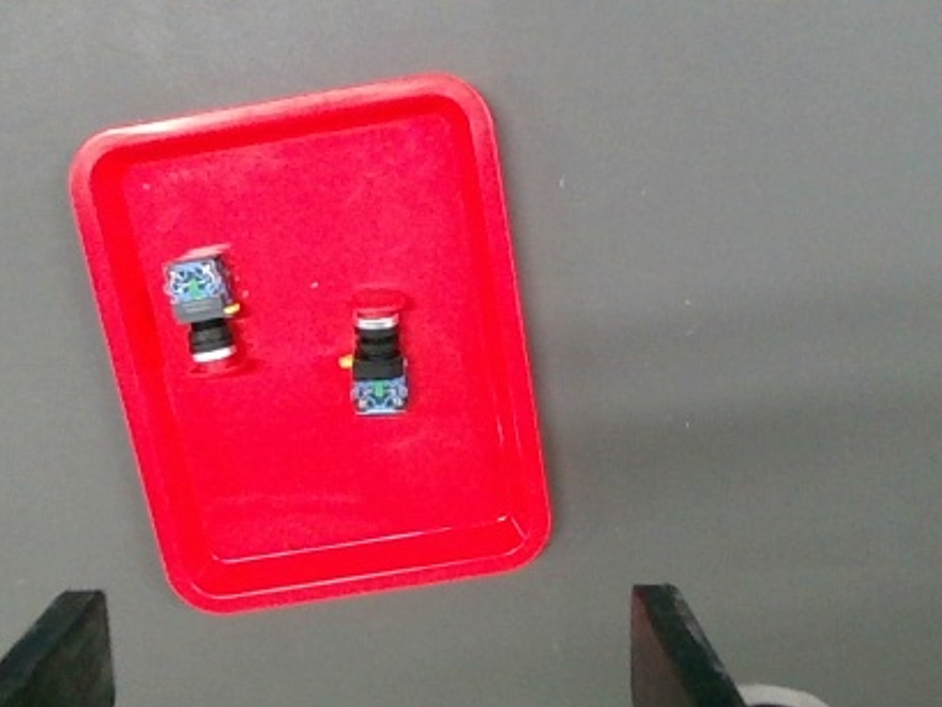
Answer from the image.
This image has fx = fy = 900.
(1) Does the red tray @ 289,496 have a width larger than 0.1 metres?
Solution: Yes.
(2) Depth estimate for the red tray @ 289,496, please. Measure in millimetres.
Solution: 626 millimetres.
